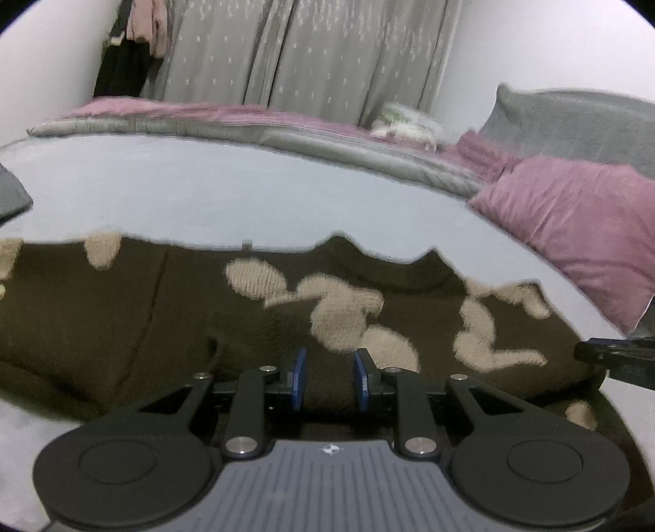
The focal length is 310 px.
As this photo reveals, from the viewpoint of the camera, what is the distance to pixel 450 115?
189.2 centimetres

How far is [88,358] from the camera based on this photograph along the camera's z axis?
0.391 ft

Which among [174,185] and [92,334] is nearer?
[92,334]

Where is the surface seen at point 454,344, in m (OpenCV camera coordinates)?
(0.095, 0.047, 0.218)

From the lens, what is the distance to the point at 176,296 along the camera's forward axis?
0.192 m

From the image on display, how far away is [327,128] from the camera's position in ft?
2.920

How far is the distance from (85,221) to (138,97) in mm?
2303

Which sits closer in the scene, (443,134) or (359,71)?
(443,134)

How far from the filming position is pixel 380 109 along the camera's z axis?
82.74 inches

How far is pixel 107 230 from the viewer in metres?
0.267

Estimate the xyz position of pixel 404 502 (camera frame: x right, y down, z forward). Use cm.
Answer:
(1.4, 4.0, 4.4)

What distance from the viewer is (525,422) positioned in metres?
0.061

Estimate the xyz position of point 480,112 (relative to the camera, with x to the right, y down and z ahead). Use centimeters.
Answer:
(97.9, -110.9, 158.3)

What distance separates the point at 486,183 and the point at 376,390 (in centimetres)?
107.9

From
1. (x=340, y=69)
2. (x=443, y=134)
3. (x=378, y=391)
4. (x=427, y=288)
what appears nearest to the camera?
(x=378, y=391)

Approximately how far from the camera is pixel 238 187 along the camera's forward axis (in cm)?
47.8

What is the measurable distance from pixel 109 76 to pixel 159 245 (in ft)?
7.899

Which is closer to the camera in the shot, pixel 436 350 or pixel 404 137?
pixel 436 350

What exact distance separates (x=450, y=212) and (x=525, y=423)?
74.2 cm

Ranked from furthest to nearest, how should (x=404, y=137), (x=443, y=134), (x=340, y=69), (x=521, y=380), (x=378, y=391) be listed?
(x=340, y=69)
(x=443, y=134)
(x=404, y=137)
(x=521, y=380)
(x=378, y=391)

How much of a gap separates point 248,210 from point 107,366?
308 millimetres

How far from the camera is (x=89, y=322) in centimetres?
14.1

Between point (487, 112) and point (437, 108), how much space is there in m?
0.651
